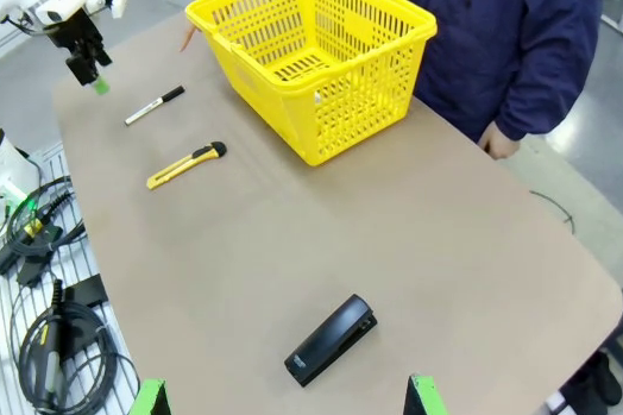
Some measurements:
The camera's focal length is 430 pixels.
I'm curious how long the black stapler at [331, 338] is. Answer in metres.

~0.113 m.

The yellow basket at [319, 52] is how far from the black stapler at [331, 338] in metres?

~0.586 m.

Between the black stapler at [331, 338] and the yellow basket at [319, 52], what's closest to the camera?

The black stapler.

